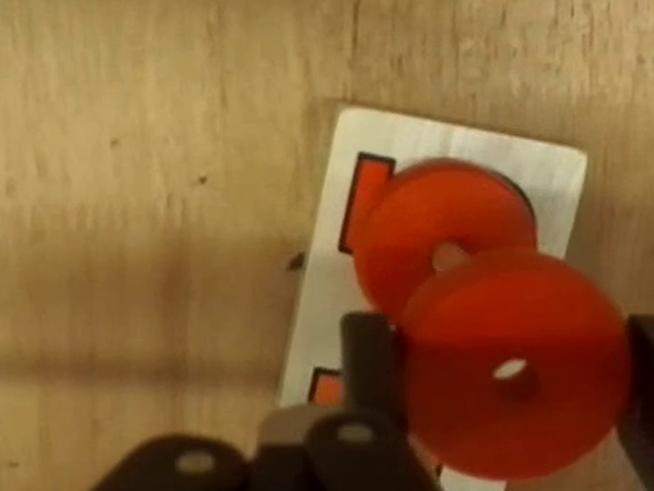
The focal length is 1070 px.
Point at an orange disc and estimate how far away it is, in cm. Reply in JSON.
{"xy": [519, 367], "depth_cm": 16.2}
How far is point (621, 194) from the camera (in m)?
0.24
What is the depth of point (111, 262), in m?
0.23
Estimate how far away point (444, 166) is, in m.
0.21
